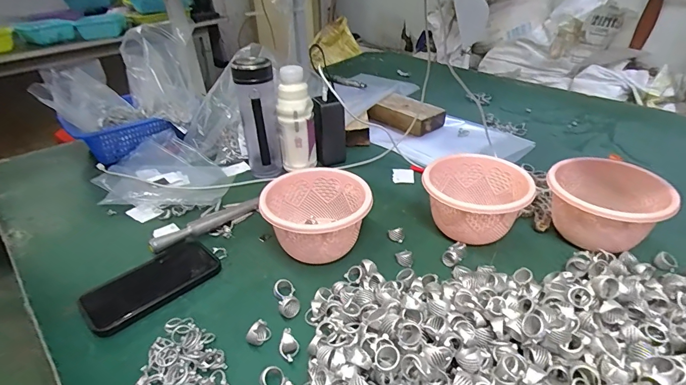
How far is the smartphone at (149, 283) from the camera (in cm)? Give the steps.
Opposite edges: (85, 321), (211, 251)
Physical size across the line of sight ≈ 18.5 cm
Apparent size = sqrt((211 - 85)^2 + (321 - 251)^2) = 144 px
Focal length ≈ 390 px
Distance from the camera = focal length * physical size / apparent size = 390 * 18.5 / 144 = 50.1 cm
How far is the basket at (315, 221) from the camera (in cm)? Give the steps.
Opposite edges: (258, 204), (373, 204)
Physical size across the line of sight ≈ 16.2 cm
Apparent size = 373 - 258 = 115 px
Distance from the camera = focal length * physical size / apparent size = 390 * 16.2 / 115 = 54.9 cm
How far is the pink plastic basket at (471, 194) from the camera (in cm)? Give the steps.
Opposite edges: (423, 186), (536, 186)
Physical size across the line of sight ≈ 16.8 cm
Apparent size = 536 - 423 = 113 px
Distance from the camera = focal length * physical size / apparent size = 390 * 16.8 / 113 = 58.0 cm
